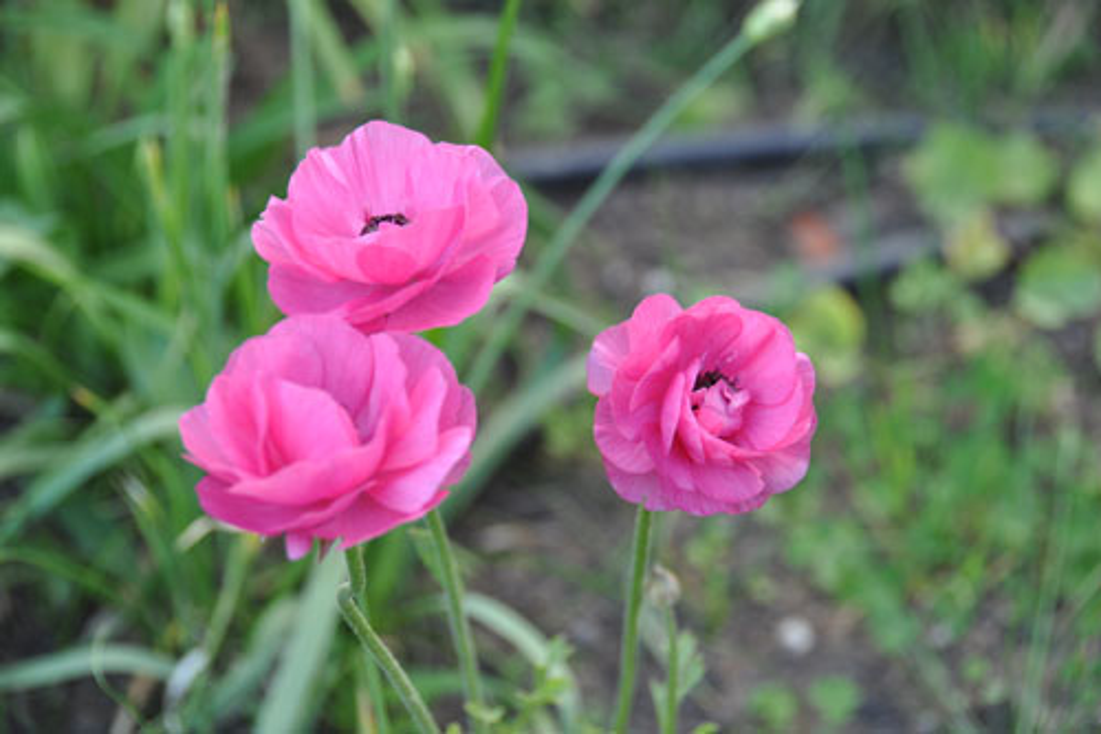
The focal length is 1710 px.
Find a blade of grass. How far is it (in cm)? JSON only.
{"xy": [514, 426], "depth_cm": 65.9}
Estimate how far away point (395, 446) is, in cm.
40.2
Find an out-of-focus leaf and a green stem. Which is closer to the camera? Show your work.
Out-of-focus leaf: at (978, 170), depth ≈ 83.5 cm
Green stem: at (633, 618), depth ≈ 46.3 cm
Comparison: 46.3 < 83.5
Answer: green stem
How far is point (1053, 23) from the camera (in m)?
0.939
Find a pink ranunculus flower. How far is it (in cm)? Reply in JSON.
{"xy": [329, 433], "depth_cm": 39.5}
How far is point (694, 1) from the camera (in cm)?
100.5
